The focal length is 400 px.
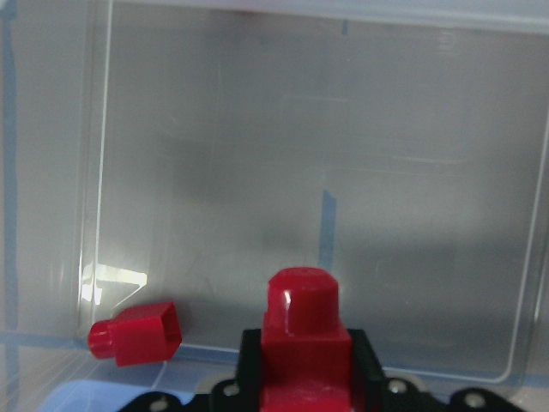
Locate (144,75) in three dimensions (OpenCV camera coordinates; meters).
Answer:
(-0.094, -0.092, 0.279)

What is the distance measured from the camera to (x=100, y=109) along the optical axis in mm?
283

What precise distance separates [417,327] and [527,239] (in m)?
0.10

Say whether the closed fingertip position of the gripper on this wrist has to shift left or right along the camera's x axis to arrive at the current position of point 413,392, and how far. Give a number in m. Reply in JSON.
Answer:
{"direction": "right", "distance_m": 0.026}

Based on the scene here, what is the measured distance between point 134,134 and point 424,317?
24.5 centimetres

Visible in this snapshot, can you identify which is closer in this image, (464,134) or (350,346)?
(350,346)

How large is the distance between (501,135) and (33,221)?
1.117 ft

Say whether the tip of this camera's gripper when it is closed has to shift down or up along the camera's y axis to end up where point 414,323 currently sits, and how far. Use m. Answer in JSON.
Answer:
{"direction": "down", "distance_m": 0.026}

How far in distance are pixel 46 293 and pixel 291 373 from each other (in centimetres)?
24.0

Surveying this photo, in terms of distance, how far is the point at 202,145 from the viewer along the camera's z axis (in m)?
0.28

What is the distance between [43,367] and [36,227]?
0.11m

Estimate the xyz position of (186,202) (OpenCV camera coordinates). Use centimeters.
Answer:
(-6.6, -0.3, 28.6)

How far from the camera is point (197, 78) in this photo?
0.28m

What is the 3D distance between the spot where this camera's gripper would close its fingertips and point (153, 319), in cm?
13.7

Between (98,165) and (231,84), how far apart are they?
0.11 metres

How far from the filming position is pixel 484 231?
0.28 meters

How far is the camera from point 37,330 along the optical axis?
30.1 centimetres

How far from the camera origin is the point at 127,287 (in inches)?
11.54

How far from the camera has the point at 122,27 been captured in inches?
10.90

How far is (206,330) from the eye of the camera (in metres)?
0.29

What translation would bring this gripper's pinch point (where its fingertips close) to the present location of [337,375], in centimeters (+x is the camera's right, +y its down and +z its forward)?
(0.9, 0.0, -2.3)

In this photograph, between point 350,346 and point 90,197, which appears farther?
point 90,197

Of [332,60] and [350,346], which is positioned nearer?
[350,346]

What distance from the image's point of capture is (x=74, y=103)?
0.930ft

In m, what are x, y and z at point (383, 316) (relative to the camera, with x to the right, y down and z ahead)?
(0.076, 0.080, 0.286)
